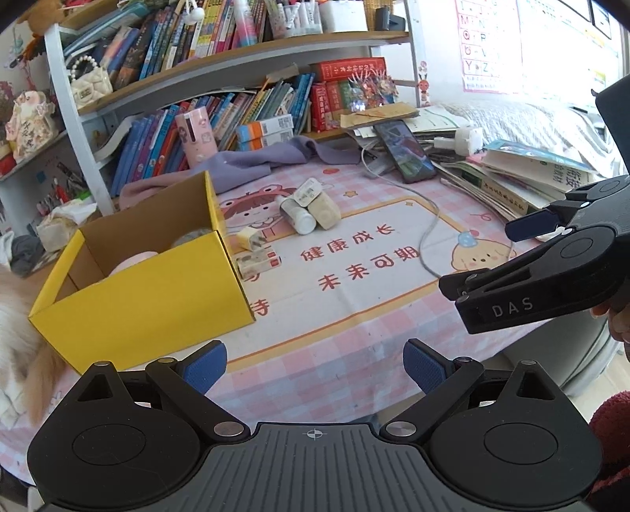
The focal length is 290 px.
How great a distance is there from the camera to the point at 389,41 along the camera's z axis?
682 millimetres

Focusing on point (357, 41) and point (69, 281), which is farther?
point (357, 41)

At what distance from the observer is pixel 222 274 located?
10.44 inches

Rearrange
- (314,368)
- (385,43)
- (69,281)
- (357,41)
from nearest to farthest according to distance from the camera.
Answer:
(314,368), (69,281), (357,41), (385,43)

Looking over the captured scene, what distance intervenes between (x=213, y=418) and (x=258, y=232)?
37.5cm

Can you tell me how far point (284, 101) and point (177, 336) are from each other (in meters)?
0.700

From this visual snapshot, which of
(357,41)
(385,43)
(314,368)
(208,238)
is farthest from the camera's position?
(385,43)

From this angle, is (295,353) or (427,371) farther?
(295,353)

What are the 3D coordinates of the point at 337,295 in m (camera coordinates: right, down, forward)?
(0.023, 0.027, 0.329)

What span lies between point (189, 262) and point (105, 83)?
0.661 metres

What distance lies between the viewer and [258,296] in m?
0.347

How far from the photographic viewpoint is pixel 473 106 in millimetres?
911

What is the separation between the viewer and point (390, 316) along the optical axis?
11.62 inches

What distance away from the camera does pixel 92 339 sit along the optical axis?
241 millimetres

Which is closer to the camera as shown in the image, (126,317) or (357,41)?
(126,317)

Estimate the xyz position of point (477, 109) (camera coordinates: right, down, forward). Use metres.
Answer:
(0.634, -0.639, 0.900)

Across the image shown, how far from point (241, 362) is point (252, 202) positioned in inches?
14.68

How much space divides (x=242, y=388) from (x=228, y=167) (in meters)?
0.522

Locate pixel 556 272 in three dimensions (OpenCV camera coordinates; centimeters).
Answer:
(9.5, 0.0, 8.8)

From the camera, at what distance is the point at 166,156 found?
681mm

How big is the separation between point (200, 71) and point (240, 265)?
0.603m

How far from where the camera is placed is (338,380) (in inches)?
11.10

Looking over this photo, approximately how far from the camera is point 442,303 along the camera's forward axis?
29.5 centimetres
